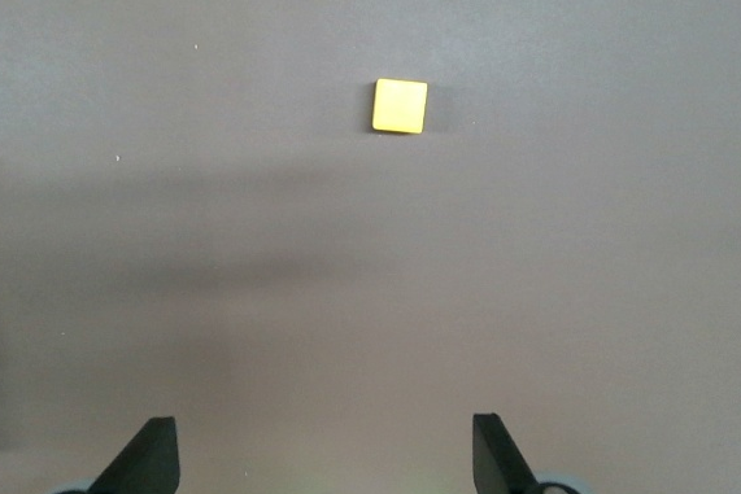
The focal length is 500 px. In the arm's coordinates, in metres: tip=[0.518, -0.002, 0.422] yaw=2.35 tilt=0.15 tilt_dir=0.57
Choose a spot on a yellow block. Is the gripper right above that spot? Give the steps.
Yellow block: pixel (400, 99)
Spot straight below the gripper: (356, 196)
Offset right in the image: about 0.047 m
Offset up in the image: about 0.108 m
Image right, in the arm's axes = (cos(yaw), sin(yaw)) = (cos(2.35), sin(2.35)) = (-0.703, 0.711)
Image up, in the arm's axes = (-sin(yaw), cos(yaw)) = (-0.711, -0.703)
Move = offset right * image right + offset up * image up = 0.047 * (-0.703, 0.711) + 0.108 * (-0.711, -0.703) = (-0.110, -0.043) m
New position = tip + move = (0.518, -0.002) + (-0.110, -0.043) = (0.408, -0.045) m
Distance to move = sqrt((-0.110)^2 + (-0.043)^2) = 0.118 m
Lined up (within 0.02 m)? 0.118 >= 0.02, so no
